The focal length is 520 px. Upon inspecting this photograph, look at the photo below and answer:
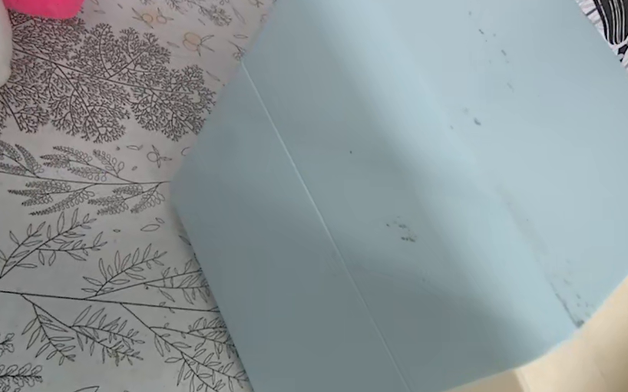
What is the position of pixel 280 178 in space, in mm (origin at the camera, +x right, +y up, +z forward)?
(-12, 7, 192)

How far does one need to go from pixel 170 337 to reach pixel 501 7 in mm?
202

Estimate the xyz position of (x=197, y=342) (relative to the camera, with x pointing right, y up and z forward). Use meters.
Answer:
(-0.055, -0.064, 0.257)

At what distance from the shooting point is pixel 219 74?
33.7 cm

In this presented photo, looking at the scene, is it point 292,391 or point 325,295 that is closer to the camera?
point 325,295

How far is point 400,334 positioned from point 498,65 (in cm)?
9.3

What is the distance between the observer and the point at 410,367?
0.167 metres

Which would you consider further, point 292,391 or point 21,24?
point 21,24

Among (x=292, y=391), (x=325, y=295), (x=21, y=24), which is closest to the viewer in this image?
(x=325, y=295)

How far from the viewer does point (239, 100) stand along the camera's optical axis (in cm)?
19.7

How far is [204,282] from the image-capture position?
271mm

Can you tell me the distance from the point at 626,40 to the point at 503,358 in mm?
571

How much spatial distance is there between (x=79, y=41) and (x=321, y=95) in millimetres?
196

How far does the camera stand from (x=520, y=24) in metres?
0.203

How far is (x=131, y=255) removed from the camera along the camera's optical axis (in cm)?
25.9

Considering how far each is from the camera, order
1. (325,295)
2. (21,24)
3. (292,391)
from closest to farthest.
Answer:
(325,295) → (292,391) → (21,24)

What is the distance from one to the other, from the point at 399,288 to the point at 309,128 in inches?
2.20

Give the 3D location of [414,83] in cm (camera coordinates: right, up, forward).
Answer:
(3.0, 3.2, 15.0)

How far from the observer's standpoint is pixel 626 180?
0.619 ft

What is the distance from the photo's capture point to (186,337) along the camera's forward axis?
25.6 centimetres

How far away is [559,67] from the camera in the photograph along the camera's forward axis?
20.4 cm

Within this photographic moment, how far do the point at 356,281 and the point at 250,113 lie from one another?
70 millimetres
